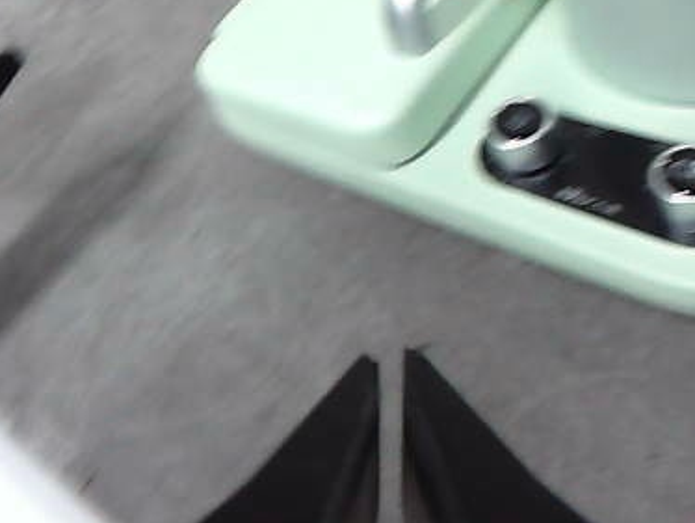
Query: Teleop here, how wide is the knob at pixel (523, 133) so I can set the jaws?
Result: About 33 millimeters.
